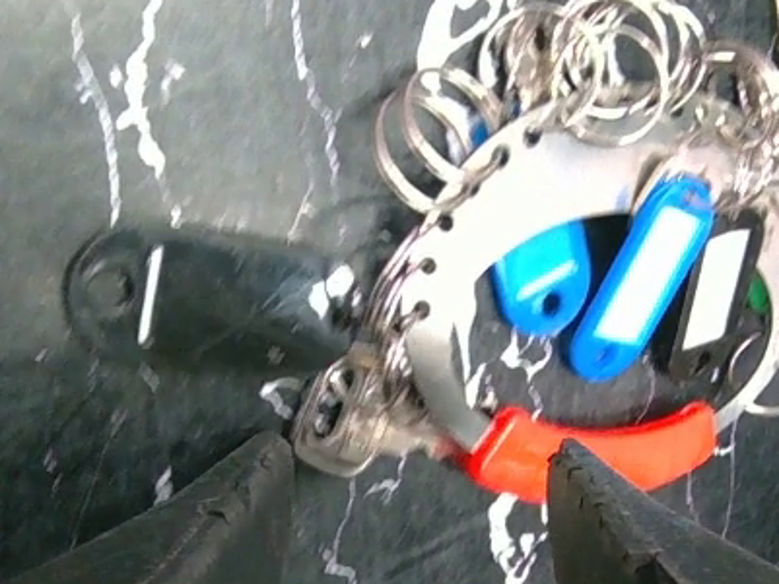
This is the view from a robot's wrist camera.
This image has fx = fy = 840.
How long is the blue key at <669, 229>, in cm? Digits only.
4.9
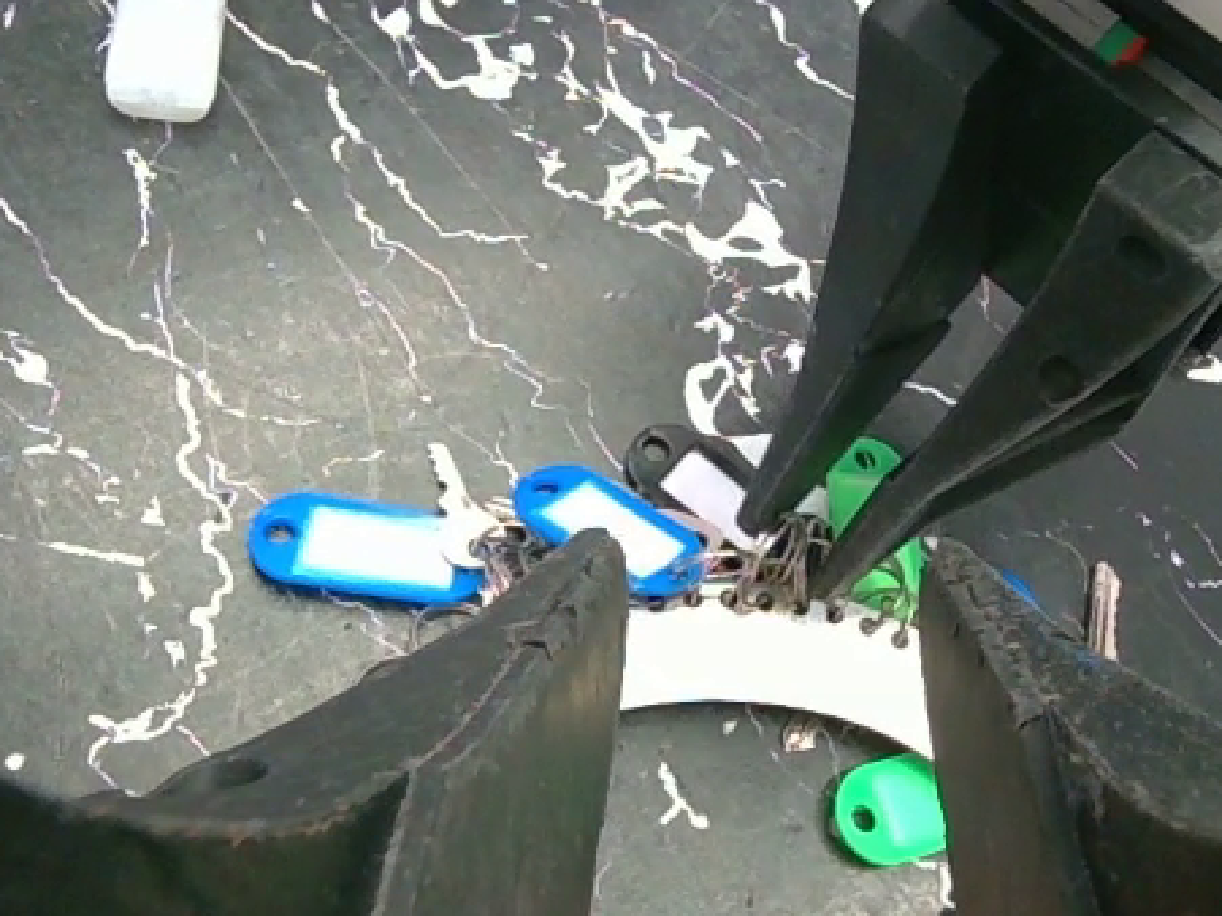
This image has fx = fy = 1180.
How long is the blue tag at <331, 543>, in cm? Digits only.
4.1
